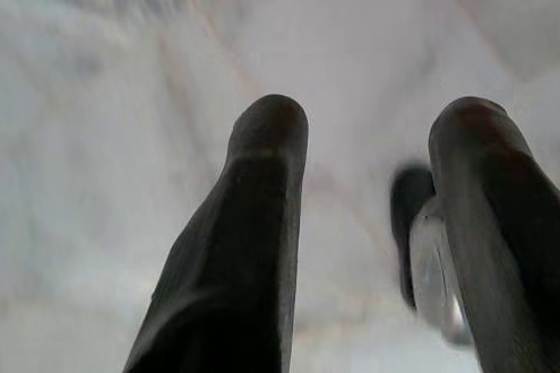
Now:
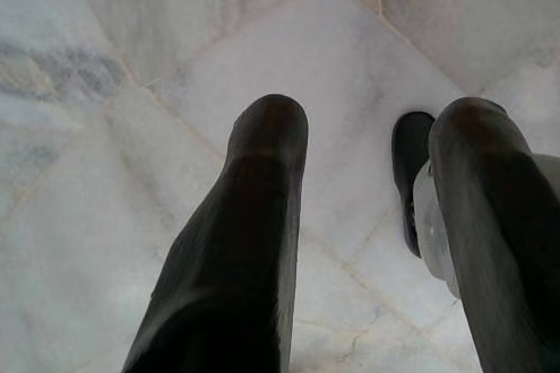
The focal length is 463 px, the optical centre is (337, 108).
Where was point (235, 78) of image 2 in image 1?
[294, 23]
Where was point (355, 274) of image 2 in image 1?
[378, 236]
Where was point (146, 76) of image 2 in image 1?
[207, 7]
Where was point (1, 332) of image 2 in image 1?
[3, 239]
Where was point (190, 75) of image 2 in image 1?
[251, 13]
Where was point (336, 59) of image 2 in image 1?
[395, 21]
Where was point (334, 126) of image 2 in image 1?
[382, 85]
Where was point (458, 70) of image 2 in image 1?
[510, 52]
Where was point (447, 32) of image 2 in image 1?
[505, 14]
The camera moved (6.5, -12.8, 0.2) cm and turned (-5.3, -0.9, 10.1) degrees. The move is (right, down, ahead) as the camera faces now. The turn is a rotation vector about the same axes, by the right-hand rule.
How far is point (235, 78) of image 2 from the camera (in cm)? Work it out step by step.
In image 1: (294, 23)
Lens distortion: small
With the camera's turn undone = (294, 23) rotated by (5.3, 0.9, -10.1) degrees = (282, -13)
Parallax in y = -13 - 78 = -91 px
Pixels from centre = -13 - 108 = -121 px
Depth = (focal length * move down - pixels from centre * move ahead) / parallax = (463 * (-12.8) - (-121) * 0.2) / (-91) = (-5926.4 - (-24.2)) / (-91) = -5902.2 / (-91) = 64.9 cm
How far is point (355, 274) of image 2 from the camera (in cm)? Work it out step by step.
In image 1: (378, 236)
Lens distortion: small
With the camera's turn undone = (378, 236) rotated by (5.3, 0.9, -10.1) degrees = (402, 182)
Parallax in y = 182 - 274 = -92 px
Pixels from centre = 182 - 108 = 74 px
Depth = (focal length * move down - pixels from centre * move ahead) / parallax = (463 * (-12.8) - 74 * 0.2) / (-92) = (-5926.4 - 14.8) / (-92) = -5941.2 / (-92) = 64.6 cm
